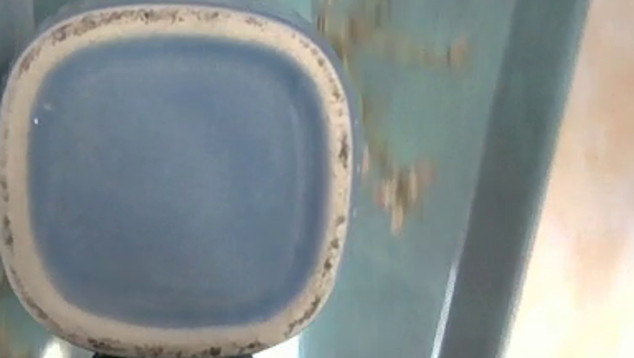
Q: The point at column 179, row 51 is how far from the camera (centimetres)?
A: around 8.4 cm
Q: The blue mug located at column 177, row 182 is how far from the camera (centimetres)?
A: around 8.6 cm
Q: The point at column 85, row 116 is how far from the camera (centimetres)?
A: around 8.2 cm
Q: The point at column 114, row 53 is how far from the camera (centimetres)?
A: around 8.2 cm
